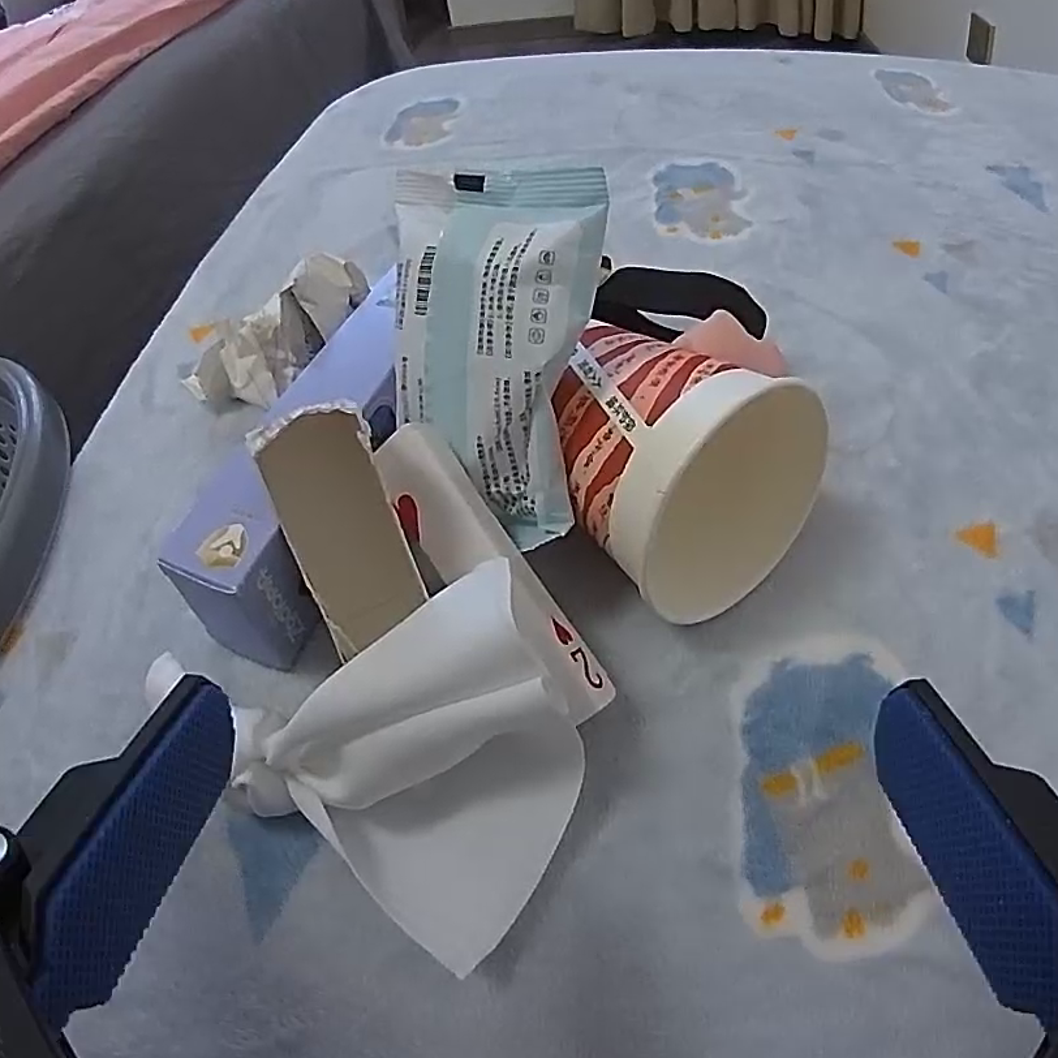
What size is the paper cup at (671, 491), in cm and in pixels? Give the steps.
Real span: about 6.2 cm
Endpoints: (643, 594), (709, 359)
Apparent span = sqrt((709 - 643)^2 + (594 - 359)^2) = 244 px
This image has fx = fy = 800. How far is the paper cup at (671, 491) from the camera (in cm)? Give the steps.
Depth = focal length * real span / apparent span = 800 * 6.2 / 244 = 20.3 cm
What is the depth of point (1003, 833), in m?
0.071
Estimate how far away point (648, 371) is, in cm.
21.0
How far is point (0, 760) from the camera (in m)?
0.206
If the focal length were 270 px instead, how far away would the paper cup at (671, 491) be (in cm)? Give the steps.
Depth = focal length * real span / apparent span = 270 * 6.2 / 244 = 6.9 cm
